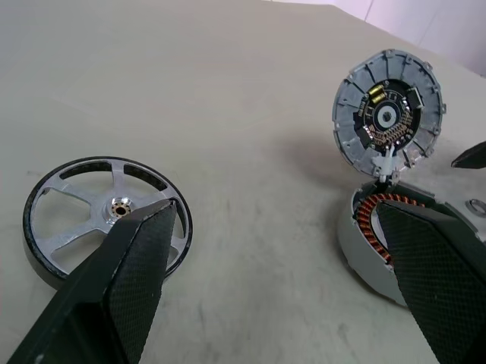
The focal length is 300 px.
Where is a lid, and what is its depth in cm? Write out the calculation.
Position in the image: (389, 109)
Opposite edges: (339, 147), (437, 81)
Size in the image = √((437 - 339)² + (147 - 81)²) = 118 px
True size ≈ 8.0 cm
Depth = focal length · true size / size in the image = 300 · 8.0 / 118 = 20.3 cm
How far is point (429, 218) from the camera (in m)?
0.075
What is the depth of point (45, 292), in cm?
13.3
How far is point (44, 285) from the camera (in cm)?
13.4
